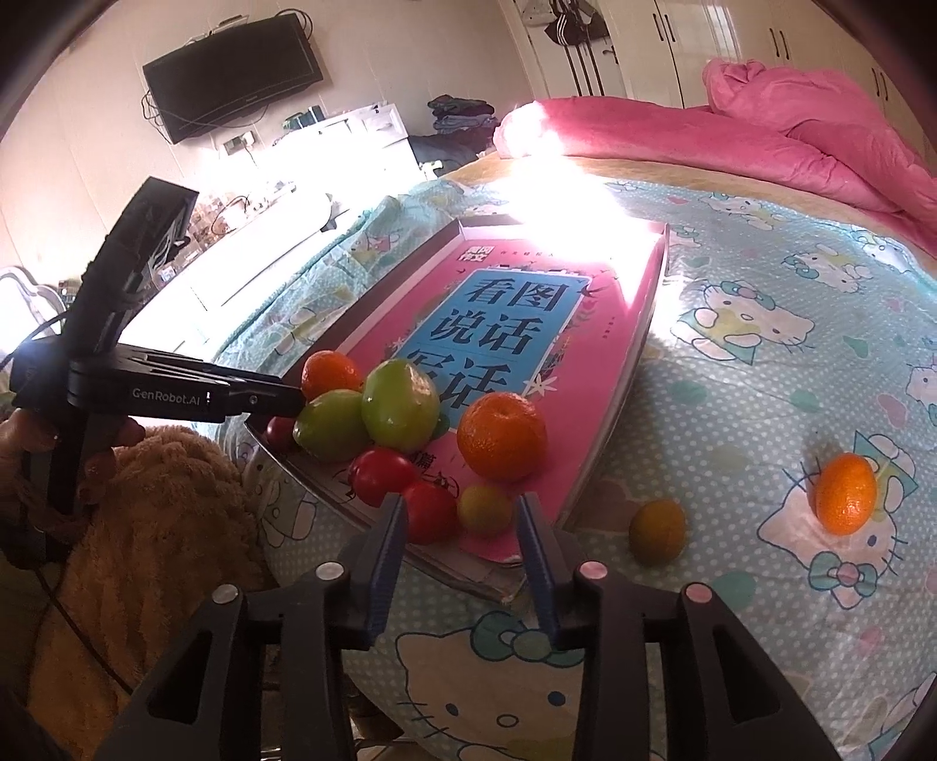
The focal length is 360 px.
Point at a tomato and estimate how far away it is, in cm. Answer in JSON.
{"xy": [430, 511], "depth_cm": 14.7}
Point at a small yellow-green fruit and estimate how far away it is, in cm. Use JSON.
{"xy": [484, 508], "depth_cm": 14.5}
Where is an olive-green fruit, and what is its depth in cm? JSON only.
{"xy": [657, 531], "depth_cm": 12.3}
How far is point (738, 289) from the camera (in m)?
0.213
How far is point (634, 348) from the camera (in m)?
0.163
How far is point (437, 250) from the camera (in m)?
0.342
